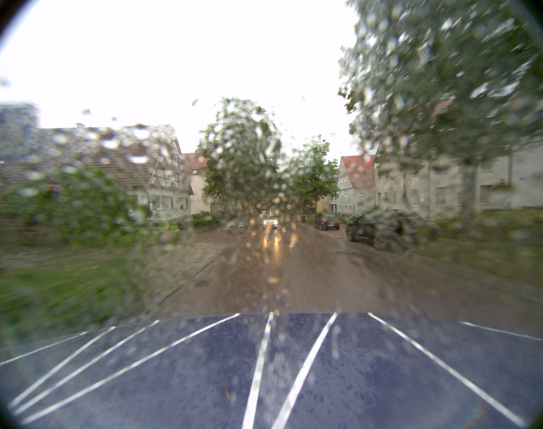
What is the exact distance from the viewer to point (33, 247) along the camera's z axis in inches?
355

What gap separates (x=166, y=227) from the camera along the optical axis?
1219 centimetres

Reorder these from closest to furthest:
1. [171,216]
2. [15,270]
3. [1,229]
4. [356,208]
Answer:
[15,270], [1,229], [171,216], [356,208]

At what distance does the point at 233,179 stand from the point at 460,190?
19.6 metres

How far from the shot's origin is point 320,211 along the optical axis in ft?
179

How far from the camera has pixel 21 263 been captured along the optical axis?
22.0 ft

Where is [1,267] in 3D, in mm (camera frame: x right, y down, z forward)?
(-9005, 1685, 6332)

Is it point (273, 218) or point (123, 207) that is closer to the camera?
point (123, 207)

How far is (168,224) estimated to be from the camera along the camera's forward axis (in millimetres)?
12415

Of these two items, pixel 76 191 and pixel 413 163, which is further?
pixel 76 191

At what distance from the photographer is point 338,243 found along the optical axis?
32.8ft

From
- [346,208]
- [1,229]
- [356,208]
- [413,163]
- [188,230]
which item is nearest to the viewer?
[413,163]

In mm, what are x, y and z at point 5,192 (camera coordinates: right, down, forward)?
(-13532, -1237, 9678)

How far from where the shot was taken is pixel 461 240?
5591 mm

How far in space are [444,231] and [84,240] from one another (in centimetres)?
1751

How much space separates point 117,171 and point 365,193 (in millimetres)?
30462

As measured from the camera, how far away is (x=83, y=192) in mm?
8978

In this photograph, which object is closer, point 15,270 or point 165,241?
point 15,270

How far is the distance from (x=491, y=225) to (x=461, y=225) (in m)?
3.54

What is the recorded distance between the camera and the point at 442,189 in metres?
16.0

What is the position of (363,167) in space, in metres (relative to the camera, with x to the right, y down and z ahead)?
(14.83, -8.01, 31.12)

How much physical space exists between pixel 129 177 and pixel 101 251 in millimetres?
8514

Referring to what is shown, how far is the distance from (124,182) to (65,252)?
8.27m
